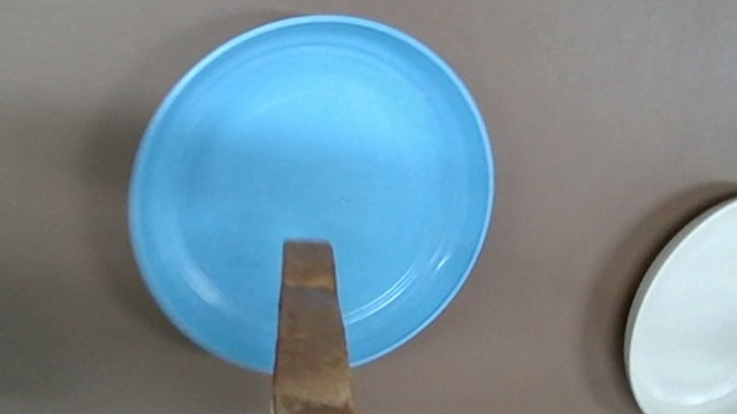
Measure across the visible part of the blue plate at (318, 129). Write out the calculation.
Physical size ≈ 20.1 cm
Opposite edges: (130, 206), (492, 178)
Size in pixels = √((492 − 130)² + (206 − 178)²) = 363 px
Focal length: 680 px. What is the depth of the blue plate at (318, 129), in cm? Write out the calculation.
Distance from the camera = focal length × physical size ÷ size in pixels = 680 × 20.1 ÷ 363 = 37.7 cm
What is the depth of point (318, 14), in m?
0.354
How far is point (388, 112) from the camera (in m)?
0.373
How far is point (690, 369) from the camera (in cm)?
53.2
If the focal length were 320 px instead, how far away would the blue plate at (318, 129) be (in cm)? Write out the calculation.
Distance from the camera = focal length × physical size ÷ size in pixels = 320 × 20.1 ÷ 363 = 17.7 cm
